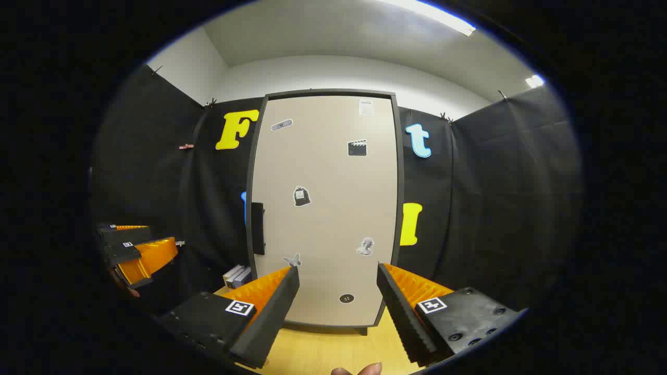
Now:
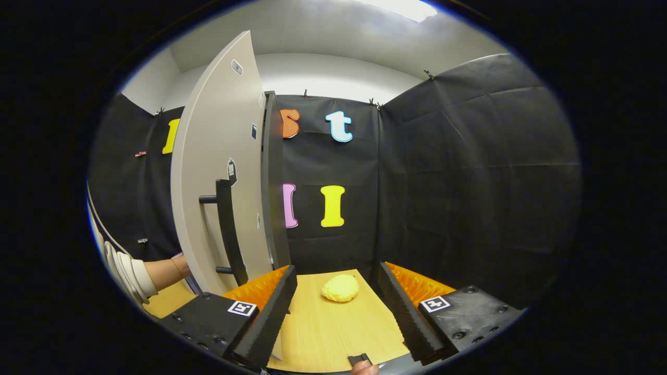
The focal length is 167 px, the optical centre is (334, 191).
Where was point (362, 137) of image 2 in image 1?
[437, 153]
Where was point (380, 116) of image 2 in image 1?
[452, 132]
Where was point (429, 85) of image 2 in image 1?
[503, 106]
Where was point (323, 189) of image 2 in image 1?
[403, 207]
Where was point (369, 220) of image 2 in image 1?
[438, 239]
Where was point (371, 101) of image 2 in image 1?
[442, 115]
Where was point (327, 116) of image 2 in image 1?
[407, 128]
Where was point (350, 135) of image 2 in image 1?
[429, 151]
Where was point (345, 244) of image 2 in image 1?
[412, 262]
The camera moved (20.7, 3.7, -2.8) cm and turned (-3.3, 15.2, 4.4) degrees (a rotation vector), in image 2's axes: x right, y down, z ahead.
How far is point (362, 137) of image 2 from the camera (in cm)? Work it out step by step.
Same point in image 1: (437, 153)
Lens distortion: too large to triangulate
Depth: about 106.3 cm
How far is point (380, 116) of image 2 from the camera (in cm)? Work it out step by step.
Same point in image 1: (452, 132)
Lens distortion: too large to triangulate
Depth: about 108.6 cm
